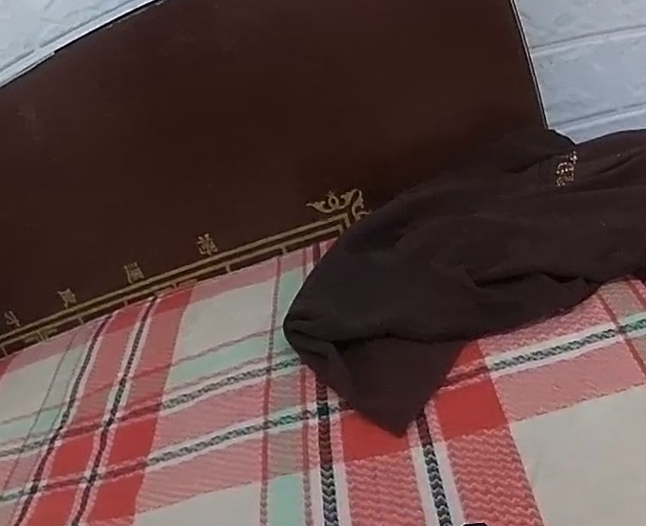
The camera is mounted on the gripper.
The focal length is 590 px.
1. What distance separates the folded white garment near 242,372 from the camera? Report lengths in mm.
Not found.
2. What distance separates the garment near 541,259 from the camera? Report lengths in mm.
322 millimetres.
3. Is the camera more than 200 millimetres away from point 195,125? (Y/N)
Y.
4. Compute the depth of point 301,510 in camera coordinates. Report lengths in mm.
242 millimetres.
